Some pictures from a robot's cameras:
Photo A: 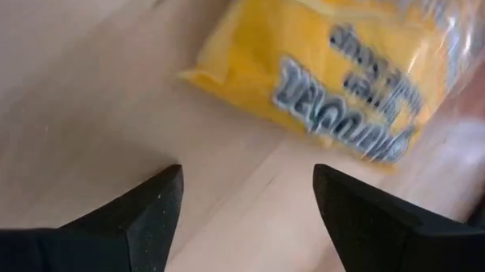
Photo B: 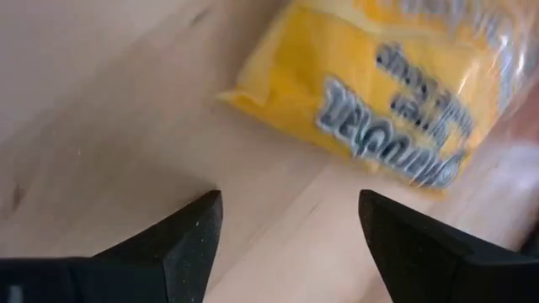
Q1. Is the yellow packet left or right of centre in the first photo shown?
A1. Right.

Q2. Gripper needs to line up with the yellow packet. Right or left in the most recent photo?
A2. Right.

